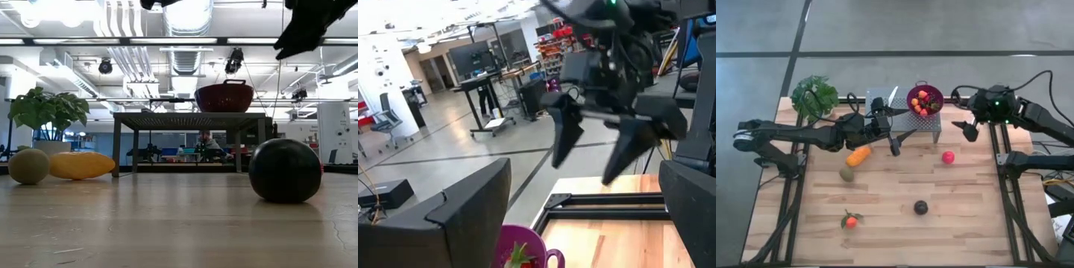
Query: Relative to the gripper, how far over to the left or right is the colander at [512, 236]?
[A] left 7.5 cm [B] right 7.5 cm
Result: A
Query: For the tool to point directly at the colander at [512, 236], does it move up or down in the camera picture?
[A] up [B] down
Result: B
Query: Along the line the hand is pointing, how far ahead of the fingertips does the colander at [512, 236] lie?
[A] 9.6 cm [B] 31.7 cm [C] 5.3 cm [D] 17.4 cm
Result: D
